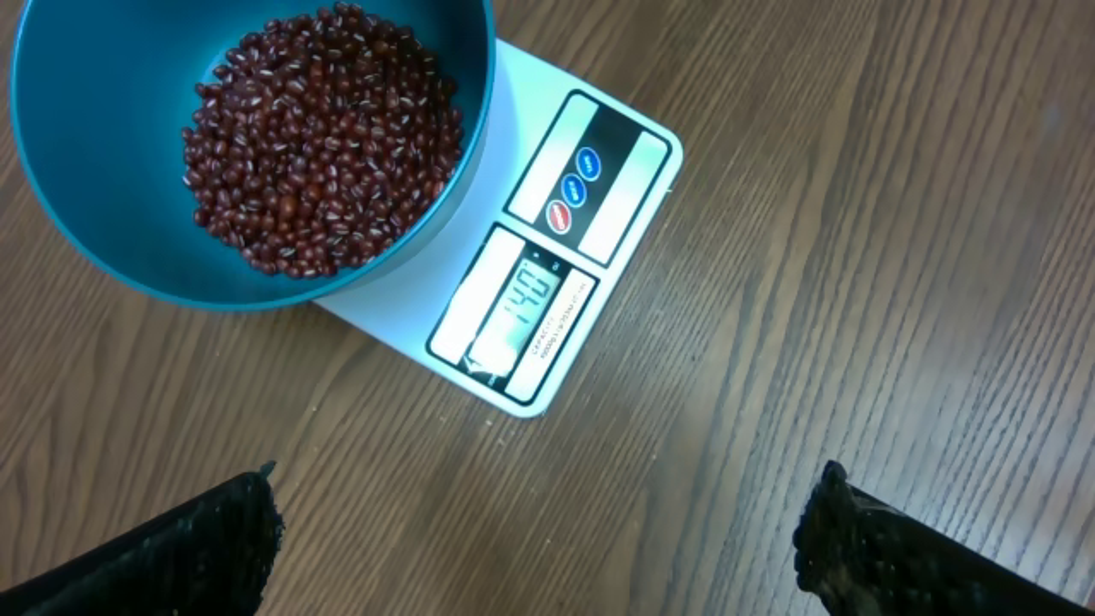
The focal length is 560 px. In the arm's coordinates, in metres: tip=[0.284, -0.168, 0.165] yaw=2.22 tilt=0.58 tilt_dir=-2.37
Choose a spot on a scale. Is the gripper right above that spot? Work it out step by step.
Scale: at (488, 307)
Going straight down, the gripper lands at: (575, 423)
Offset right in the image ≈ -0.039 m
Offset up in the image ≈ 0.052 m
Image right, in the arm's axes = (cos(yaw), sin(yaw)) = (cos(2.22), sin(2.22)) = (-0.605, 0.797)
Image up, in the arm's axes = (-sin(yaw), cos(yaw)) = (-0.797, -0.605)
Move = offset right × image right + offset up × image up = -0.039 × (-0.605, 0.797) + 0.052 × (-0.797, -0.605) = (-0.018, -0.063) m
Goal = tip + move = (0.284, -0.168) + (-0.018, -0.063) = (0.266, -0.231) m
Length of the move = √((-0.018)² + (-0.063)²) = 0.066 m
Lined up (within 0.02 m)? 0.066 ≥ 0.02, so no
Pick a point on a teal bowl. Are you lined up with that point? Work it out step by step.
Teal bowl: at (112, 60)
Going straight down, the gripper lands at: (575, 423)
Offset right in the image ≈ -0.178 m
Offset up in the image ≈ 0.141 m
Image right, in the arm's axes = (cos(yaw), sin(yaw)) = (cos(2.22), sin(2.22)) = (-0.605, 0.797)
Image up, in the arm's axes = (-sin(yaw), cos(yaw)) = (-0.797, -0.605)
Move = offset right × image right + offset up × image up = -0.178 × (-0.605, 0.797) + 0.141 × (-0.797, -0.605) = (-0.005, -0.227) m
Goal = tip + move = (0.284, -0.168) + (-0.005, -0.227) = (0.279, -0.395) m
Length of the move = √((-0.005)² + (-0.227)²) = 0.227 m
Lined up (within 0.02 m)? 0.227 ≥ 0.02, so no
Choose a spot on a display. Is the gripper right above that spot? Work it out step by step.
Display: at (531, 290)
Going straight down, the gripper lands at: (575, 423)
Offset right in the image ≈ -0.020 m
Offset up in the image ≈ 0.061 m
Image right, in the arm's axes = (cos(yaw), sin(yaw)) = (cos(2.22), sin(2.22)) = (-0.605, 0.797)
Image up, in the arm's axes = (-sin(yaw), cos(yaw)) = (-0.797, -0.605)
Move = offset right × image right + offset up × image up = -0.020 × (-0.605, 0.797) + 0.061 × (-0.797, -0.605) = (-0.037, -0.053) m
Goal = tip + move = (0.284, -0.168) + (-0.037, -0.053) = (0.247, -0.221) m
Length of the move = √((-0.037)² + (-0.053)²) = 0.065 m
Lined up (within 0.02 m)? 0.065 ≥ 0.02, so no
